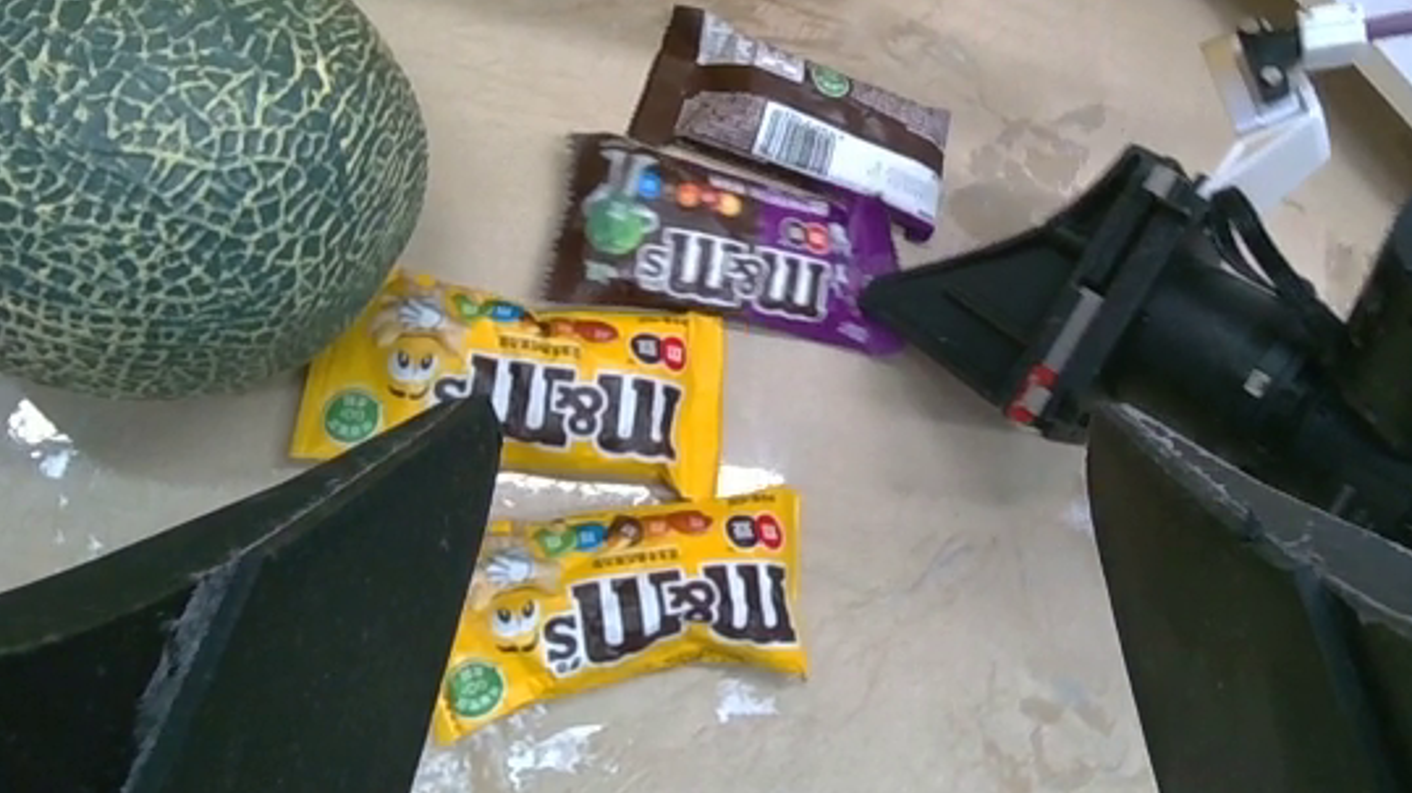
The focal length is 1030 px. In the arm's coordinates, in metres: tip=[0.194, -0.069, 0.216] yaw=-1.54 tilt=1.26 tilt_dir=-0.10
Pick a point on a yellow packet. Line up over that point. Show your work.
Yellow packet: at (609, 396)
Spot straight below the gripper: (560, 561)
Offset right in the image ≈ 0.010 m
Offset up in the image ≈ 0.052 m
Image right, in the arm's axes = (cos(yaw), sin(yaw)) = (cos(-1.54), sin(-1.54)) = (0.031, -1.000)
Image up, in the arm's axes = (-sin(yaw), cos(yaw)) = (1.000, 0.031)
Move = offset right * image right + offset up * image up = 0.010 * (0.031, -1.000) + 0.052 * (1.000, 0.031) = (0.052, -0.008) m
Target = tip + move = (0.194, -0.069) + (0.052, -0.008) = (0.246, -0.077) m
Distance to move = sqrt(0.052^2 + (-0.008)^2) = 0.053 m
Lined up already (within 0.02 m)? 0.053 >= 0.02, so no
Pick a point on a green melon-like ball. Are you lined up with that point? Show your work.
Green melon-like ball: at (208, 134)
Spot straight below the gripper: (560, 561)
Offset right in the image ≈ -0.097 m
Offset up in the image ≈ 0.071 m
Image right, in the arm's axes = (cos(yaw), sin(yaw)) = (cos(-1.54), sin(-1.54)) = (0.031, -1.000)
Image up, in the arm's axes = (-sin(yaw), cos(yaw)) = (1.000, 0.031)
Move = offset right * image right + offset up * image up = -0.097 * (0.031, -1.000) + 0.071 * (1.000, 0.031) = (0.068, 0.099) m
Target = tip + move = (0.194, -0.069) + (0.068, 0.099) = (0.262, 0.030) m
Distance to move = sqrt(0.068^2 + 0.099^2) = 0.120 m
Lined up (within 0.02 m)? 0.120 >= 0.02, so no
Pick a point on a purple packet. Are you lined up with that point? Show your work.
Purple packet: at (661, 229)
Spot straight below the gripper: (560, 561)
Offset right in the image ≈ 0.024 m
Offset up in the image ≈ 0.113 m
Image right, in the arm's axes = (cos(yaw), sin(yaw)) = (cos(-1.54), sin(-1.54)) = (0.031, -1.000)
Image up, in the arm's axes = (-sin(yaw), cos(yaw)) = (1.000, 0.031)
Move = offset right * image right + offset up * image up = 0.024 * (0.031, -1.000) + 0.113 * (1.000, 0.031) = (0.114, -0.020) m
Target = tip + move = (0.194, -0.069) + (0.114, -0.020) = (0.308, -0.089) m
Distance to move = sqrt(0.114^2 + (-0.020)^2) = 0.116 m
Lined up (within 0.02 m)? 0.116 >= 0.02, so no
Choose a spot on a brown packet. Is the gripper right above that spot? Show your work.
Brown packet: at (732, 95)
Spot straight below the gripper: (560, 561)
Offset right in the image ≈ 0.046 m
Offset up in the image ≈ 0.174 m
Image right, in the arm's axes = (cos(yaw), sin(yaw)) = (cos(-1.54), sin(-1.54)) = (0.031, -1.000)
Image up, in the arm's axes = (-sin(yaw), cos(yaw)) = (1.000, 0.031)
Move = offset right * image right + offset up * image up = 0.046 * (0.031, -1.000) + 0.174 * (1.000, 0.031) = (0.175, -0.041) m
Target = tip + move = (0.194, -0.069) + (0.175, -0.041) = (0.369, -0.110) m
Distance to move = sqrt(0.175^2 + (-0.041)^2) = 0.180 m
Lined up (within 0.02 m)? 0.180 >= 0.02, so no
